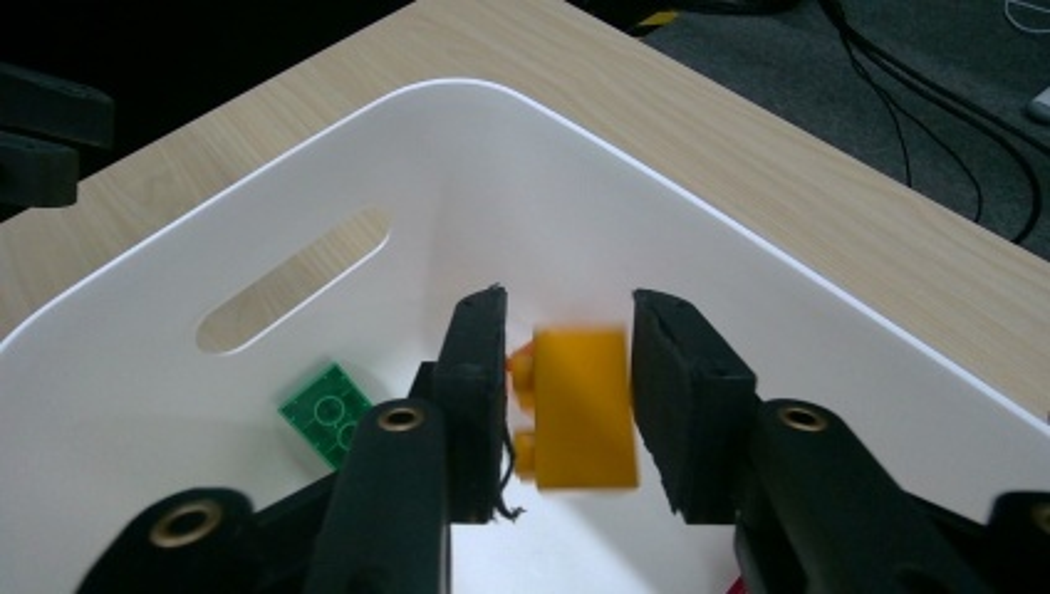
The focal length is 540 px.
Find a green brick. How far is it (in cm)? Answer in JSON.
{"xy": [328, 409], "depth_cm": 23.9}
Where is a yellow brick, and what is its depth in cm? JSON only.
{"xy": [578, 409], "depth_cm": 9.1}
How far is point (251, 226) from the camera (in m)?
0.176
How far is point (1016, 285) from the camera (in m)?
0.301
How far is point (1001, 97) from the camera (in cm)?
126.0
